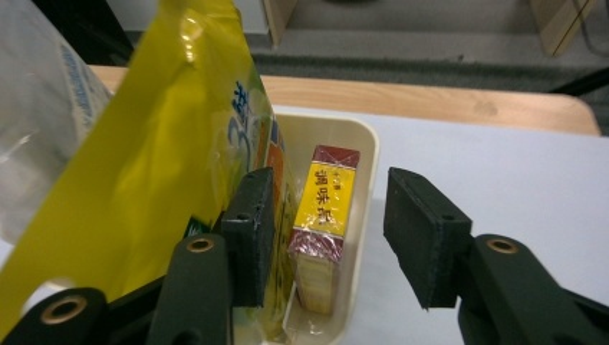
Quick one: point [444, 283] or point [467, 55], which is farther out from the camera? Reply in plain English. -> That would be point [467, 55].
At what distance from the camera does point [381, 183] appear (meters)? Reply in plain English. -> About 0.284 m from the camera.
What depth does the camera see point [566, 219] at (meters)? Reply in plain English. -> Looks like 0.246 m.
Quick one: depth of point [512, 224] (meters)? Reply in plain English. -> Its depth is about 0.249 m.
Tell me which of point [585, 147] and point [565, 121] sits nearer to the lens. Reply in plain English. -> I'd say point [585, 147].
